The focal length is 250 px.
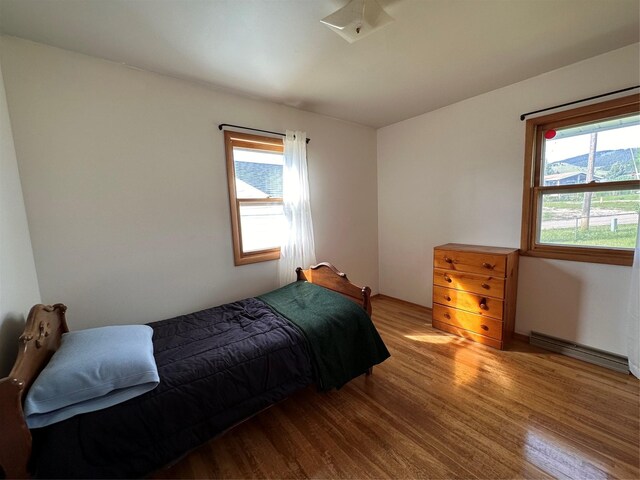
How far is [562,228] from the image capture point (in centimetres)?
230

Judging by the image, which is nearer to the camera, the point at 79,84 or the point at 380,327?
the point at 79,84

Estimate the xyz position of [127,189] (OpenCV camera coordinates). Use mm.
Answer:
(-1430, -375, 1871)

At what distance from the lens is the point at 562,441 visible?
4.70 ft

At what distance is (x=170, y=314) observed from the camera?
210cm

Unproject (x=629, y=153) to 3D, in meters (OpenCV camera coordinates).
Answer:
(2.40, -0.67, 1.95)

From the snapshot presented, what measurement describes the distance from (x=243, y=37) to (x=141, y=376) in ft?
6.52

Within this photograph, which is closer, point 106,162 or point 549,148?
point 106,162

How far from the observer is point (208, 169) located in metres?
2.23

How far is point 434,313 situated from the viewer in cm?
277

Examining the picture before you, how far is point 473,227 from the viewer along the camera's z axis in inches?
109

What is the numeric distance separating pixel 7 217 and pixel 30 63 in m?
1.00

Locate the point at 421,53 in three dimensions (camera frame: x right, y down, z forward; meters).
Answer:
(0.73, -1.34, 1.82)

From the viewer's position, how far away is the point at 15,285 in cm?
132

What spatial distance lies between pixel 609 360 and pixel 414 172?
2458 mm

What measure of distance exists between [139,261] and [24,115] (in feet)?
3.58

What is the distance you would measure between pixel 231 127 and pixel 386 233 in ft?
7.90

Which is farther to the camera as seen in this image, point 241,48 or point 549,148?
point 549,148

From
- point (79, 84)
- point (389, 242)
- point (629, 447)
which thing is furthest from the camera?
point (389, 242)

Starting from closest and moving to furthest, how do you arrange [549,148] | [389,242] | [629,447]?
[629,447] < [549,148] < [389,242]

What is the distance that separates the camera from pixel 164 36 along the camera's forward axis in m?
1.55

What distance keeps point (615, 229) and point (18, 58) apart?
14.2 ft

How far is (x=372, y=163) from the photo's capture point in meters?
3.56
